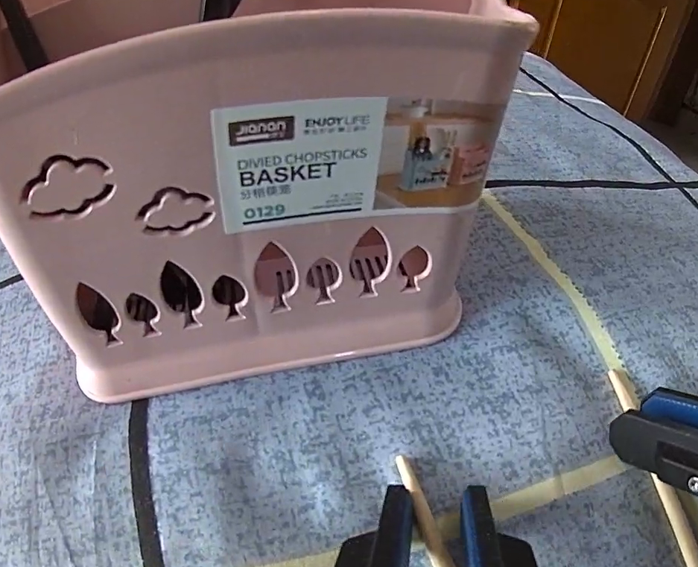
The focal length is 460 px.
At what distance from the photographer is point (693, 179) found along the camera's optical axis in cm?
26.8

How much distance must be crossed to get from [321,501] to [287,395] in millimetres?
36

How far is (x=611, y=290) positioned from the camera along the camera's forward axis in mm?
175

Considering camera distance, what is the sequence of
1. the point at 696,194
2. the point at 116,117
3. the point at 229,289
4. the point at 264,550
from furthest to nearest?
the point at 696,194, the point at 229,289, the point at 264,550, the point at 116,117

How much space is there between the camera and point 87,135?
0.280ft

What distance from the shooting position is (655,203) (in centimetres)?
23.8

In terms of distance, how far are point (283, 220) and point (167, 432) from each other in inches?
2.89

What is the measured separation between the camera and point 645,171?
266 mm

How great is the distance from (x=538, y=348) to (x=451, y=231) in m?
0.06

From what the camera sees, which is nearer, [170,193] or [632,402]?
[170,193]

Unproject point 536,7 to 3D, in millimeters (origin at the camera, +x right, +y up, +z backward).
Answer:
(461, 804, -1040)

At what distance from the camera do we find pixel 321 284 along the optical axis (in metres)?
0.14

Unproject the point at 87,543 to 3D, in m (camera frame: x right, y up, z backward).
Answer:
(-0.081, -0.068, -0.103)

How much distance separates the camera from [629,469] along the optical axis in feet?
0.39

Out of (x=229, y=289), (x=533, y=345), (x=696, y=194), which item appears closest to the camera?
(x=229, y=289)

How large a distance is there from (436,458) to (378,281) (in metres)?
0.06

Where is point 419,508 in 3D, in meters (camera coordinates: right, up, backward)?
(0.018, -0.061, -0.113)

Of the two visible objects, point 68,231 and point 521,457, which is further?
point 521,457

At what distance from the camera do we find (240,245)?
4.65 inches

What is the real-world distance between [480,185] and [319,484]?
95mm

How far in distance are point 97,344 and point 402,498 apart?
0.338ft

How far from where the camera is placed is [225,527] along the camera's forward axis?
0.11 m

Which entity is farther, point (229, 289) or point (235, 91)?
point (229, 289)
